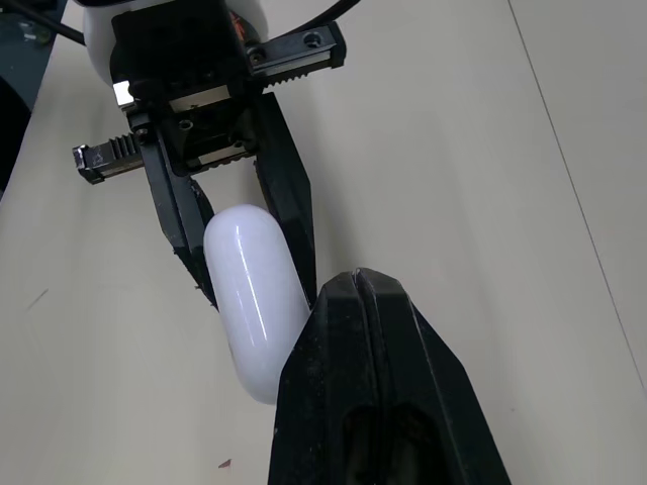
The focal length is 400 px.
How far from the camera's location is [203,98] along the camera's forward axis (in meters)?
0.130

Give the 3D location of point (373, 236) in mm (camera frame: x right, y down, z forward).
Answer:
(31, -4, 256)

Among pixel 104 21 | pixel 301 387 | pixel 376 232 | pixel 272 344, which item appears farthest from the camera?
pixel 376 232

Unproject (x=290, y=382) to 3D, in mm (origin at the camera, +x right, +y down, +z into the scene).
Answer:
(-5, 22, 62)

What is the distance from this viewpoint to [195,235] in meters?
0.121

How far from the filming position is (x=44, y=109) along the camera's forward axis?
306 mm

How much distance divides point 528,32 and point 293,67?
288mm

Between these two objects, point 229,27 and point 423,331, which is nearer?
point 423,331

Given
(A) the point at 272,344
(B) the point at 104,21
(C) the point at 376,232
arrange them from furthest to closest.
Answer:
(C) the point at 376,232, (B) the point at 104,21, (A) the point at 272,344

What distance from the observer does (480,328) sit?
0.772 feet

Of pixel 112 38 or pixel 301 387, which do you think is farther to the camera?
pixel 112 38

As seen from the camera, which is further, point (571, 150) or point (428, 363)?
point (571, 150)

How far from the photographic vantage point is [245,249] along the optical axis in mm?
98

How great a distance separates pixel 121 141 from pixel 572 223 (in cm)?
26.5

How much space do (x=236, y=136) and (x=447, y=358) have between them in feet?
0.370

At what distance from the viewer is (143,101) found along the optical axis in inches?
4.98

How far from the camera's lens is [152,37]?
0.118m

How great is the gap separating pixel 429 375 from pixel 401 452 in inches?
0.49

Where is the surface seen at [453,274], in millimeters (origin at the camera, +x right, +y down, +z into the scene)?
(80, 19, 247)

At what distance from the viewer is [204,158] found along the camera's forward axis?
0.484 feet

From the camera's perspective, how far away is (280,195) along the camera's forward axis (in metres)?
0.131
